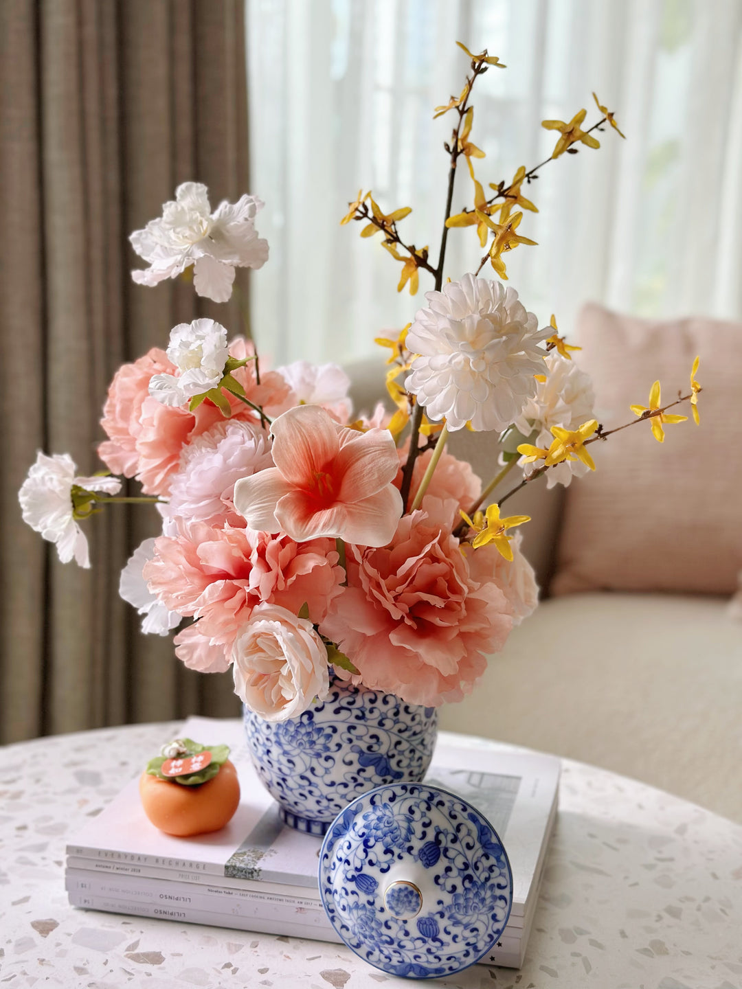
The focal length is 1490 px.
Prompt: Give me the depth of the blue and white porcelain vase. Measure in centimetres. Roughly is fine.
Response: 92 cm

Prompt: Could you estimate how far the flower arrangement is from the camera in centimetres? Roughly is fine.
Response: 83 cm

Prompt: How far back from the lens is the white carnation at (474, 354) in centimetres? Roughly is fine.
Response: 79 cm

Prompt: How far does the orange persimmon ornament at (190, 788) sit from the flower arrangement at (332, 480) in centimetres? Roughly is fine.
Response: 26 cm

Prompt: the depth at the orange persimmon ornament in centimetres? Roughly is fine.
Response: 96 cm

